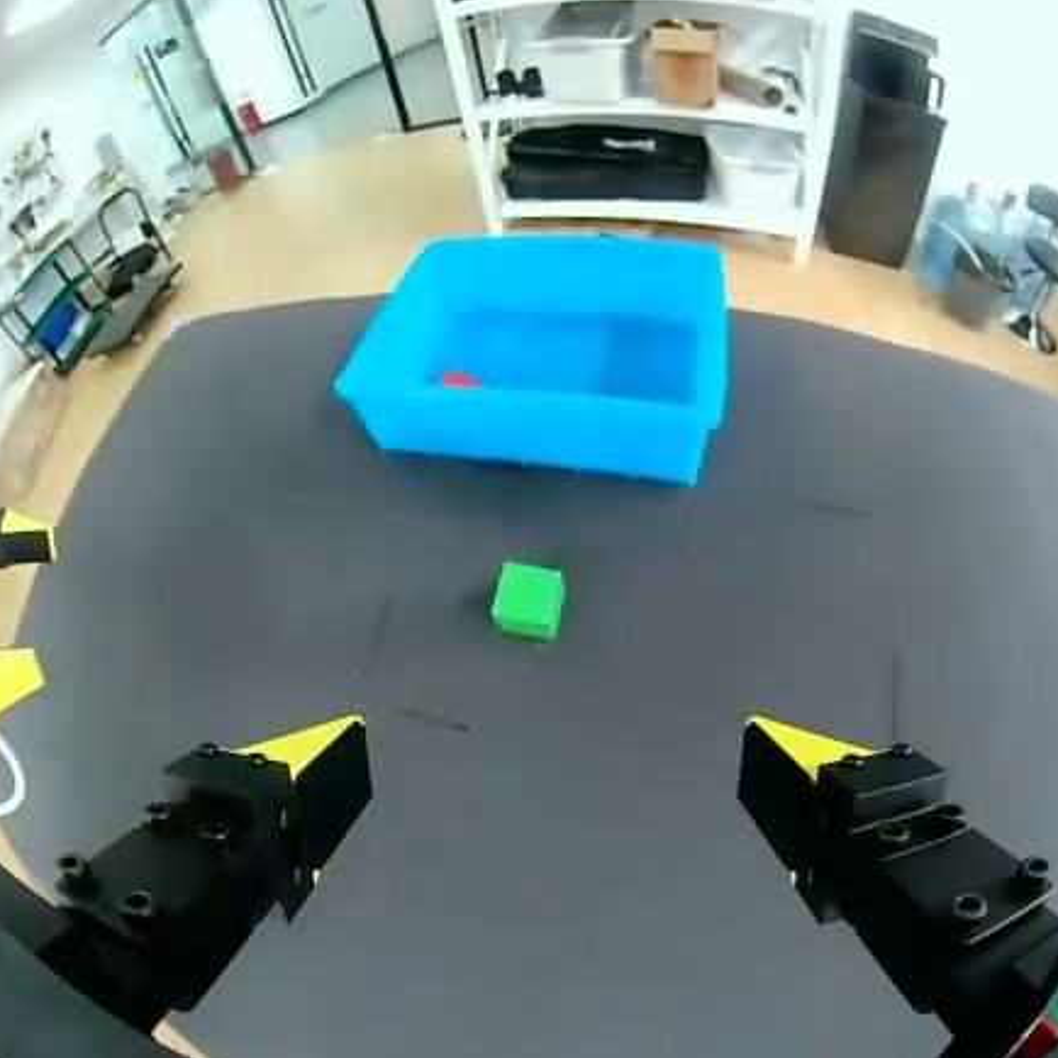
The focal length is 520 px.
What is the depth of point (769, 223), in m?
1.398
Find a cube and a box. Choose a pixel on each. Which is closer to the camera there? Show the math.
Cube: pixel (530, 598), depth ≈ 26.0 cm
Box: pixel (530, 430), depth ≈ 29.0 cm
Depths: 26.0 < 29.0
Answer: cube
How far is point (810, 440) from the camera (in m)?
0.319
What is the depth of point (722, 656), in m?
0.265
